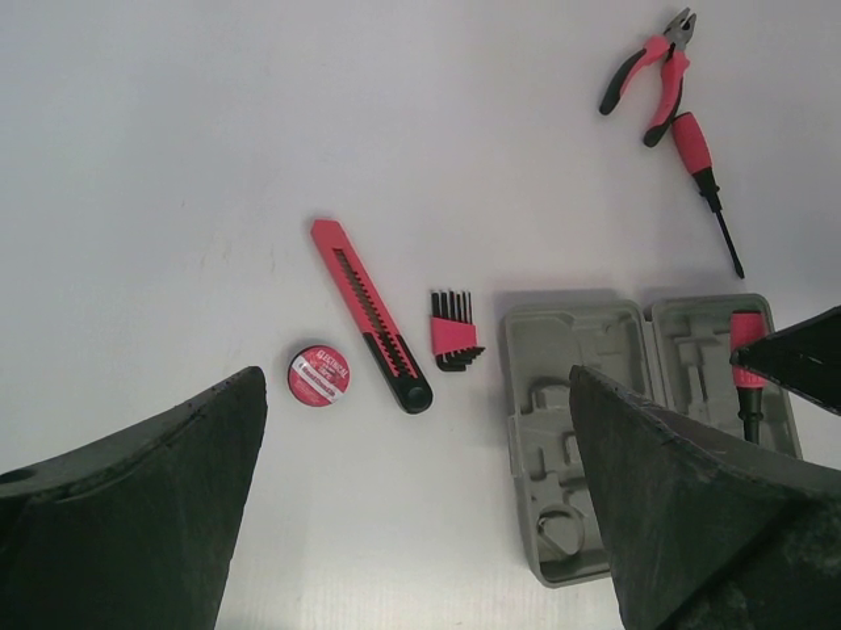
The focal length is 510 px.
- If the red-and-black utility knife @ <404, 377> were slid straight toward the small thin screwdriver @ <693, 150>, would it move left or right across the image?
A) left
B) right
- B
- If the small thin screwdriver @ <693, 150> were spun around to face directly away from the red-and-black utility knife @ <404, 377>, which side of the picture would it be facing, right or left?
A) left
B) right
- B
